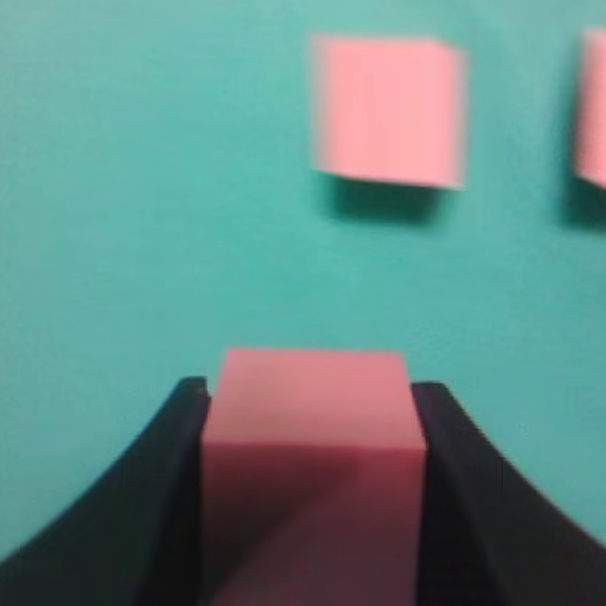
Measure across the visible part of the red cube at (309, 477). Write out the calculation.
Actual size ≈ 2.9 cm
Endpoints: (202, 477), (423, 477)
Size in pixels = 423 - 202 = 221 px
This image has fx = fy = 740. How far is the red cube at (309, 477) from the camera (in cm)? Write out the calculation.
Distance from the camera = focal length × actual size / size in pixels = 740 × 2.9 / 221 = 9.7 cm
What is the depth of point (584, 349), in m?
0.20
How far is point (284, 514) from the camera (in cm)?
9.9
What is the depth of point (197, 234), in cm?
21.5
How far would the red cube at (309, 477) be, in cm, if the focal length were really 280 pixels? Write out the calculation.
Distance from the camera = focal length × actual size / size in pixels = 280 × 2.9 / 221 = 3.7 cm
